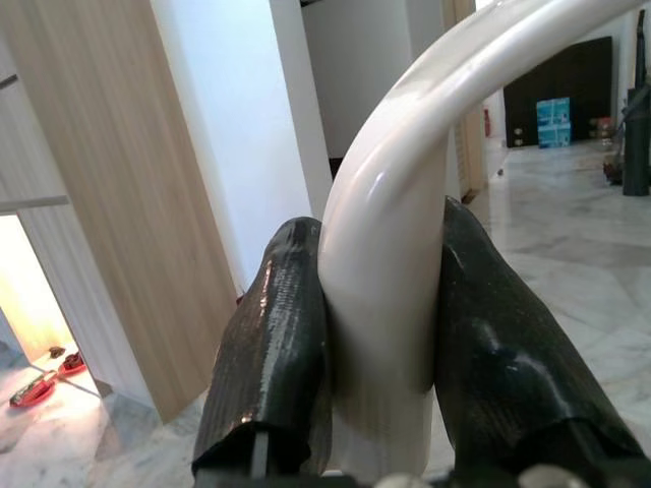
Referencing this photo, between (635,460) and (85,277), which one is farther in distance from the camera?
(85,277)

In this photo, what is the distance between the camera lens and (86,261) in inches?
42.77

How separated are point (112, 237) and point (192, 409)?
597mm

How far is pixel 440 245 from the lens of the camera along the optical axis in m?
0.06

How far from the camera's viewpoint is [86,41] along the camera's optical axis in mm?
1059

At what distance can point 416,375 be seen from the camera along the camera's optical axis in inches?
2.77

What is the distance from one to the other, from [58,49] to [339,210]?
1.24m

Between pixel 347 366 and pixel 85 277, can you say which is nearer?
pixel 347 366

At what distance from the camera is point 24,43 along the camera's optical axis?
3.125ft

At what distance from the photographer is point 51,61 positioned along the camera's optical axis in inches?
39.15

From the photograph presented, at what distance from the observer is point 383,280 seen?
61 mm

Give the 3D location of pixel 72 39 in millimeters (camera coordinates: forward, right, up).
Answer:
(1032, -637, 497)

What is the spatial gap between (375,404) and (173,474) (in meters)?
1.22

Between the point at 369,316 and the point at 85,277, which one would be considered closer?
the point at 369,316

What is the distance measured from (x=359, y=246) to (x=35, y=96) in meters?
1.19

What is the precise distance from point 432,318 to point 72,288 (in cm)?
138.1

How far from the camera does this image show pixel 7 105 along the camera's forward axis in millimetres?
1026

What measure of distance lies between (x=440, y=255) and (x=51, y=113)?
46.76 inches

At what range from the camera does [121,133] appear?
1.13 m

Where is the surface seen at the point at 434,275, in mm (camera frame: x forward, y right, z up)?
(63, 17, -6)

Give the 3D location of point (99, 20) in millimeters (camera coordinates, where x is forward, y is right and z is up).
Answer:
(1085, -600, 571)
